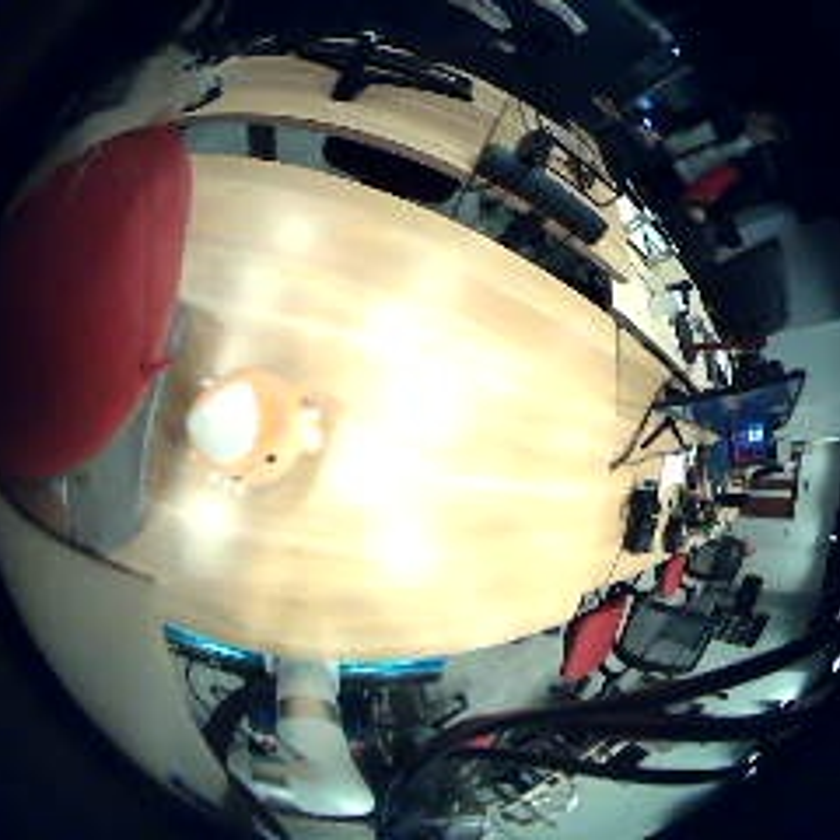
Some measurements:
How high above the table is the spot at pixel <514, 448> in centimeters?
Roughly 0.0 centimeters.
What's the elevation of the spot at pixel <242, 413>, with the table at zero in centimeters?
Roughly 10.5 centimeters.
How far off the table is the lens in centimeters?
Roughly 34.8 centimeters.
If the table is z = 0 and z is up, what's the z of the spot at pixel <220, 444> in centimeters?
Roughly 10.1 centimeters.
